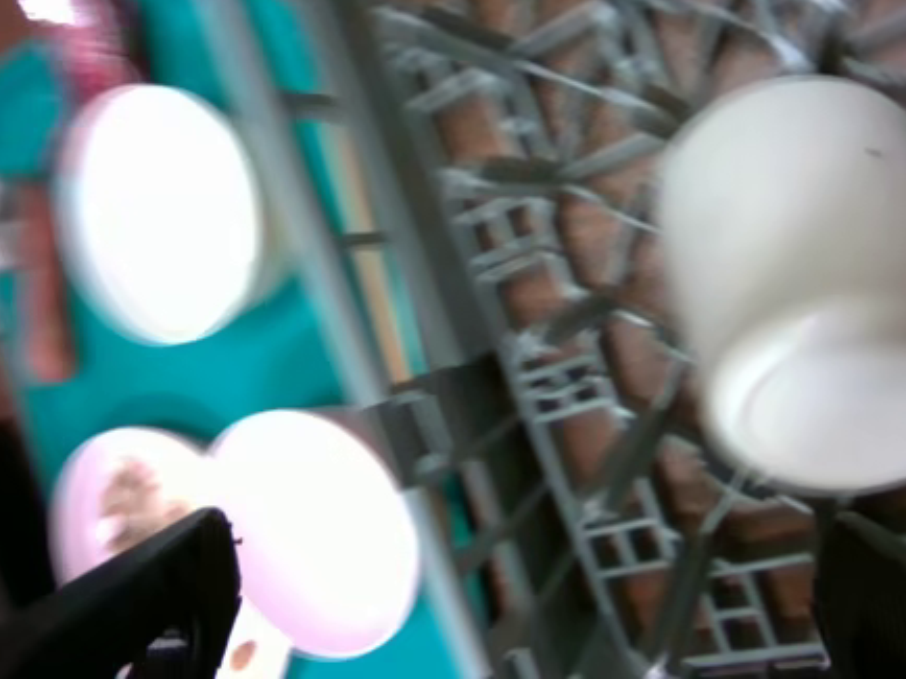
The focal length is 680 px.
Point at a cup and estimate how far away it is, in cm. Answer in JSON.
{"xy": [825, 285], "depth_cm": 12.0}
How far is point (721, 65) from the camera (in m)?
0.246
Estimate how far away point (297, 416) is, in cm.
30.2
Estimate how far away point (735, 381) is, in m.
0.127
